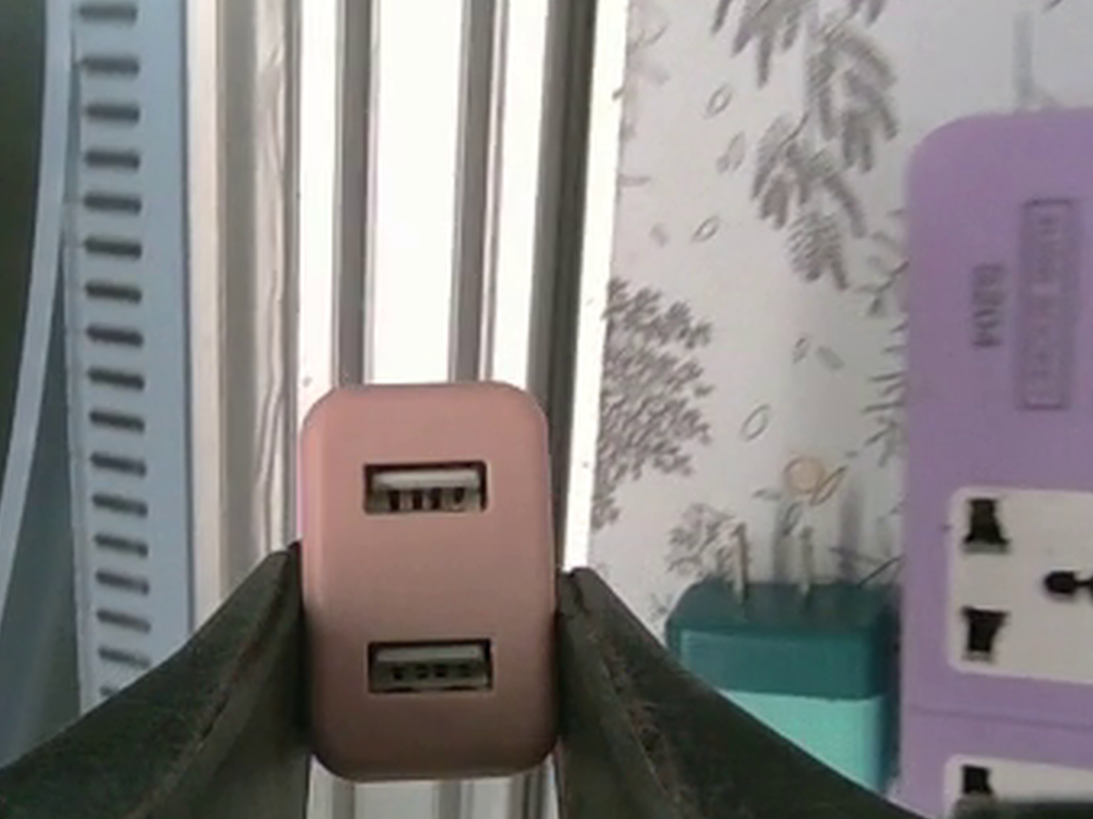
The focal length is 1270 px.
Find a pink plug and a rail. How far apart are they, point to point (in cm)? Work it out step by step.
Pink plug: pixel (430, 501), depth ~ 12.8 cm
Rail: pixel (382, 43), depth ~ 27.5 cm
Gap across the image ~ 9.1 cm
Depth gap = 27.5 - 12.8 = 14.7 cm
Total distance = sqrt(gap across the image**2 + depth gap**2) = sqrt(9.1**2 + 14.7**2) = 17.3 cm
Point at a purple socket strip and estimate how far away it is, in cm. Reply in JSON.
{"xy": [1075, 462], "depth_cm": 20.7}
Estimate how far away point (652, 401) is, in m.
0.27
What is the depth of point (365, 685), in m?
0.12
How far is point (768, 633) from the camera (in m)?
0.24
